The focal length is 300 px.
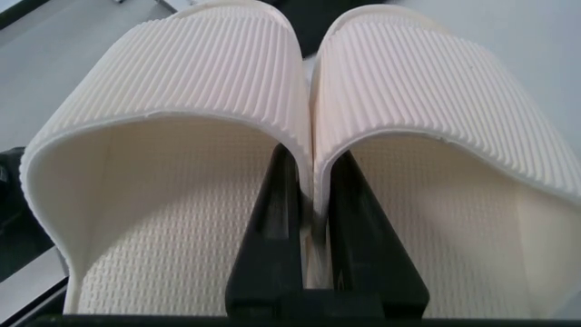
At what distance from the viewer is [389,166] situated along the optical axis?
0.13m
